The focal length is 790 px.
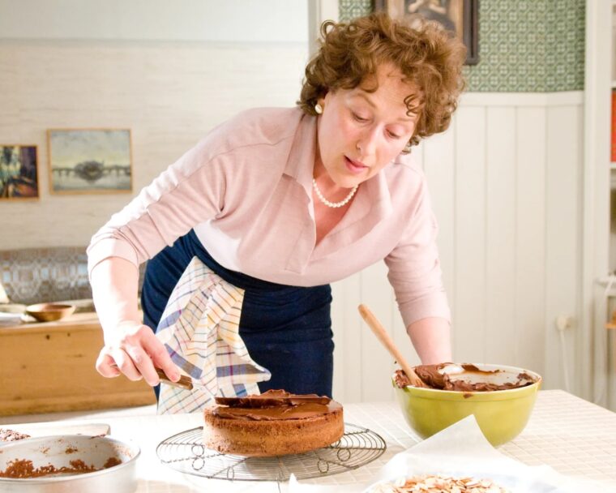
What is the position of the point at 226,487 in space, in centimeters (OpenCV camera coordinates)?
(-12, 35, 115)

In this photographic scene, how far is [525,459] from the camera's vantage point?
1.28 meters

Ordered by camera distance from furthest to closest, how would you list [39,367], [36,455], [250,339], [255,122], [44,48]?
[44,48], [39,367], [250,339], [255,122], [36,455]

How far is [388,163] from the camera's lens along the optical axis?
5.15 ft

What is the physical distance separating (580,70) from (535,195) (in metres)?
0.54

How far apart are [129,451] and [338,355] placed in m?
2.19

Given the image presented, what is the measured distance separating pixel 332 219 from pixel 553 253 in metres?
1.90

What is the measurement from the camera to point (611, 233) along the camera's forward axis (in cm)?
340

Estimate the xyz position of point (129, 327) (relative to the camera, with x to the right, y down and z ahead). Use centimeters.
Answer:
(-28, 13, 124)

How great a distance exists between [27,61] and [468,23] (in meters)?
4.26

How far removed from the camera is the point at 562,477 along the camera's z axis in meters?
1.11

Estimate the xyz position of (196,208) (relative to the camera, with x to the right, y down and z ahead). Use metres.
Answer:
(-0.22, -0.07, 1.55)

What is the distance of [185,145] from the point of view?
262 inches

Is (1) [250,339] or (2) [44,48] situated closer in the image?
(1) [250,339]

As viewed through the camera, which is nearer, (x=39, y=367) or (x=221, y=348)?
(x=221, y=348)

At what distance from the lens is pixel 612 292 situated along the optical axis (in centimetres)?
326

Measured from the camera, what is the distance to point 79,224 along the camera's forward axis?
6469 mm

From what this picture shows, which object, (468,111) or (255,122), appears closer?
(255,122)

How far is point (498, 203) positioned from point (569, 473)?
2.24 metres

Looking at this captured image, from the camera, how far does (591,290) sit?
3.30m

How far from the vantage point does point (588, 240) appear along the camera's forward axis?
3.27 metres

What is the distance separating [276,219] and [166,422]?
0.46 metres

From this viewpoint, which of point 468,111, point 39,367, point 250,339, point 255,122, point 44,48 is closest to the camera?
point 255,122
